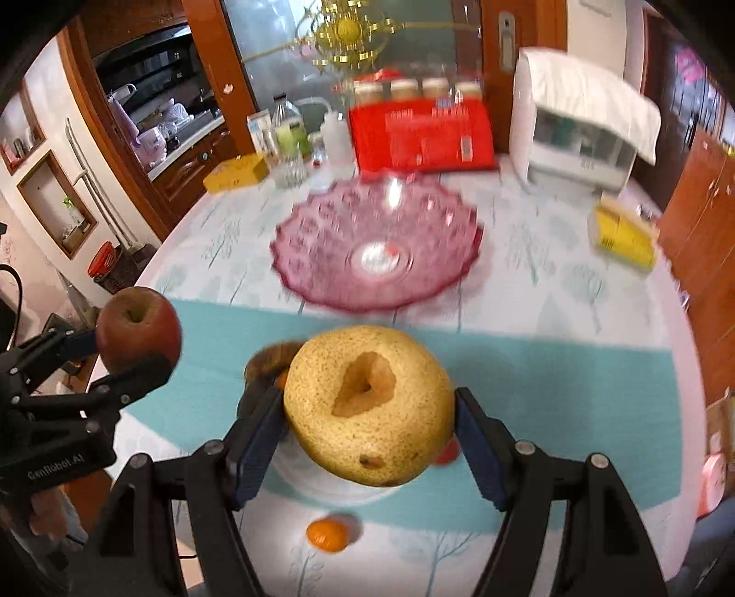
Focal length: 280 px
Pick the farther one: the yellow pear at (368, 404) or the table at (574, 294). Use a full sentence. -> Looking at the yellow pear at (368, 404) and the table at (574, 294), the one further back is the table.
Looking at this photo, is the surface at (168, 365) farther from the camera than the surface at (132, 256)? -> No.
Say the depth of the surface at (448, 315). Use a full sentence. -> The range from the camera to the surface at (448, 315) is 34.3 centimetres.
